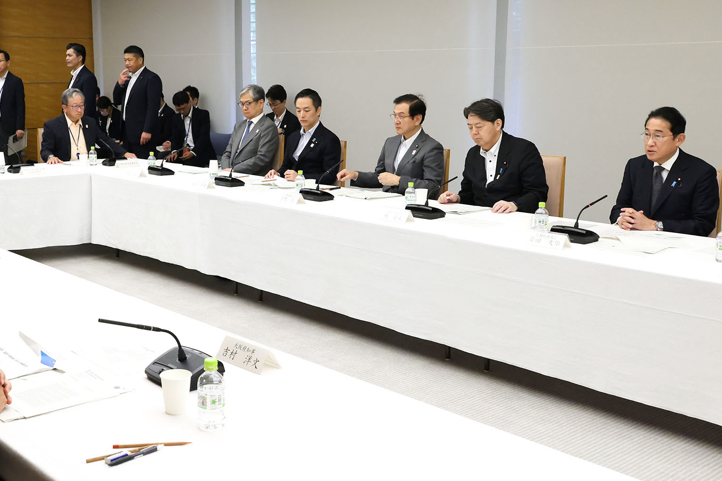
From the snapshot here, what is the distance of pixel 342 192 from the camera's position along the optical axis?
4861 millimetres

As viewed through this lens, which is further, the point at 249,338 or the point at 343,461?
the point at 249,338

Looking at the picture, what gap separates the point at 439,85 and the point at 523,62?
0.77 meters

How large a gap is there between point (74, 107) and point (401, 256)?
378 cm

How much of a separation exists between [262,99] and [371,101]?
156 cm

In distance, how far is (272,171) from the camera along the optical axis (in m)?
5.57

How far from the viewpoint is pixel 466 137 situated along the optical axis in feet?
22.0

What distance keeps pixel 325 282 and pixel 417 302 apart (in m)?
0.62

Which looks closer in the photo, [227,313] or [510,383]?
[510,383]

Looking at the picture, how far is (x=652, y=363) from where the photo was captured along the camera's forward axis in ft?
10.4

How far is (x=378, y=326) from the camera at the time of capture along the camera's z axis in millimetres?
4649

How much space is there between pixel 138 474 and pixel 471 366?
2.70 metres

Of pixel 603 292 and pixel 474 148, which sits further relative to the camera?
pixel 474 148

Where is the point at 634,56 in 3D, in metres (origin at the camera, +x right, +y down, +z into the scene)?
(1.85, -1.26, 5.75)

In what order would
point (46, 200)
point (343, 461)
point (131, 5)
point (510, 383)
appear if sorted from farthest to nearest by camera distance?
point (131, 5)
point (46, 200)
point (510, 383)
point (343, 461)

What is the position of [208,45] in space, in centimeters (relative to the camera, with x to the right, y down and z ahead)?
(-166, -212, 886)

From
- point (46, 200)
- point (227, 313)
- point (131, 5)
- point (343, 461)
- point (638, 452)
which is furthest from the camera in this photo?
point (131, 5)

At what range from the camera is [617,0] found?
228 inches

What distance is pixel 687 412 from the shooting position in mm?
3119

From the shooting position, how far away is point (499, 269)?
11.7ft

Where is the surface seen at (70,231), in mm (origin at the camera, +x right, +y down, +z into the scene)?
(-2125, -64, 5934)

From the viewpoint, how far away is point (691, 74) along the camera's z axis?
5.52 m

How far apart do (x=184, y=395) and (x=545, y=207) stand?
2.56 m
